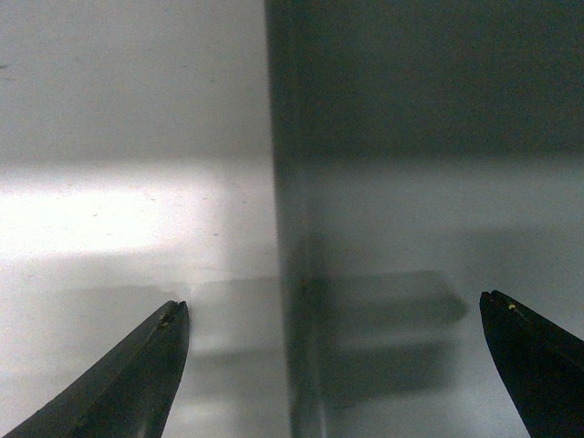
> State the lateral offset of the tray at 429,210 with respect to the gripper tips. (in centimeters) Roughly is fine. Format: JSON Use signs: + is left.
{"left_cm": -3}
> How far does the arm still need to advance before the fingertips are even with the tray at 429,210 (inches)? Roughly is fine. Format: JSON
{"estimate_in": 1}
